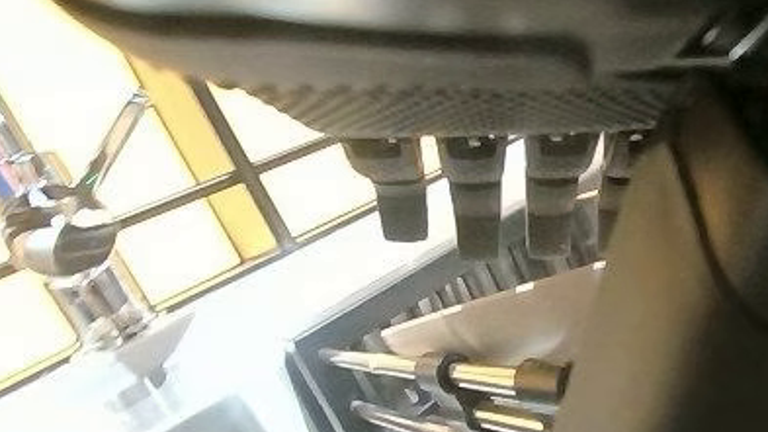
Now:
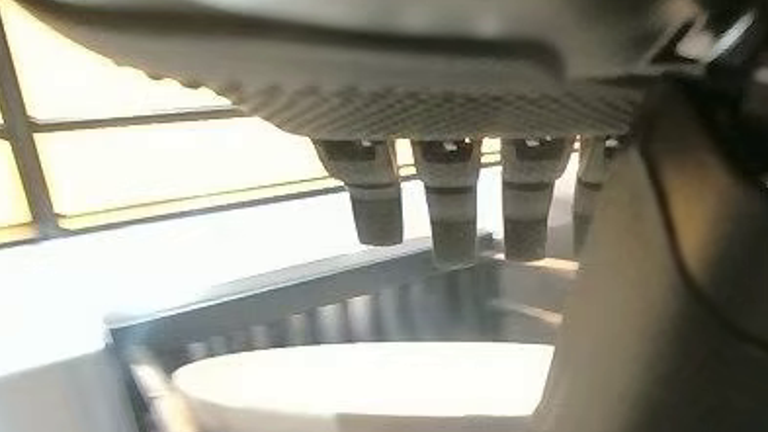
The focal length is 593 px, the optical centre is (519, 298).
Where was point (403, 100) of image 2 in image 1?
on the gripper
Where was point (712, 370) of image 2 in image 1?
on the gripper
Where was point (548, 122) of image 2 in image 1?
on the gripper
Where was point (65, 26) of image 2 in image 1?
on the gripper
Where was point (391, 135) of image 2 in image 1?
on the gripper
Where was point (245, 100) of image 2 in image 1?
on the gripper
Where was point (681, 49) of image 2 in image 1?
on the gripper
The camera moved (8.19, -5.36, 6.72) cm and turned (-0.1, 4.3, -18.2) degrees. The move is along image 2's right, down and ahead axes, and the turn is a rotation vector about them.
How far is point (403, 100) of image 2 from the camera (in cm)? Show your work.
In image 1: it moves with the camera, so can't triangulate
Depth ≈ 7.6 cm
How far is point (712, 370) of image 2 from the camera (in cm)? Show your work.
In image 1: it moves with the camera, so can't triangulate
Depth ≈ 5.2 cm
